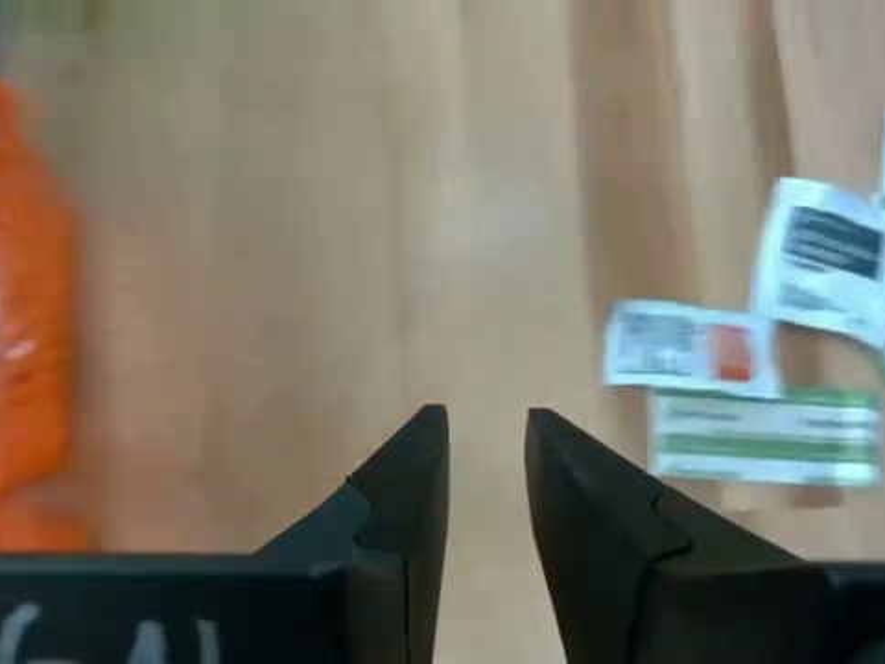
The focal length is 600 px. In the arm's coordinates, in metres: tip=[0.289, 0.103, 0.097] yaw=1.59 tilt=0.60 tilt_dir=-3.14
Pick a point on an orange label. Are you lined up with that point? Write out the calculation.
Orange label: at (729, 338)
Where the gripper would land, going straight down: (471, 464)
Offset right in the image ≈ 0.094 m
Offset up in the image ≈ 0.044 m
Image right, in the arm's axes = (cos(yaw), sin(yaw)) = (cos(1.59), sin(1.59)) = (-0.019, 1.000)
Image up, in the arm's axes = (-sin(yaw), cos(yaw)) = (-1.000, -0.019)
Move = offset right × image right + offset up × image up = 0.094 × (-0.019, 1.000) + 0.044 × (-1.000, -0.019) = (-0.046, 0.093) m
Goal = tip + move = (0.289, 0.103) + (-0.046, 0.093) = (0.243, 0.196) m
Length of the move = √((-0.046)² + 0.093²) = 0.104 m
Lined up (within 0.02 m)? 0.104 ≥ 0.02, so no
